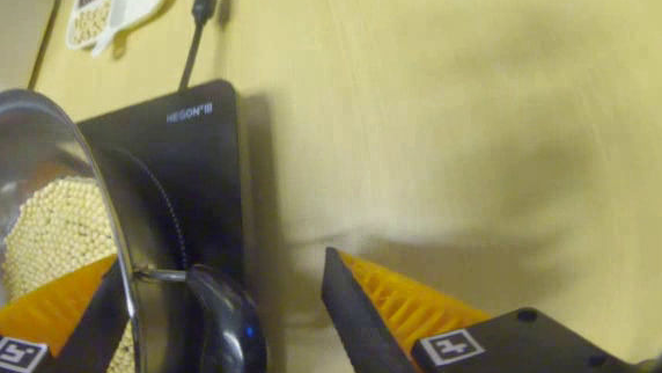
I'd like to know which is nearer the camera: the surface at (361, 9) or the surface at (433, 260). surface at (433, 260)
Tell me the distance from the viewpoint to the surface at (269, 136). I need it in cm. 25.2
does the surface at (456, 52) exceed 33 cm in distance from the camera
True or false? False.
Tell me: the surface at (27, 190) or the surface at (217, 0), which is nearer the camera? surface at (27, 190)
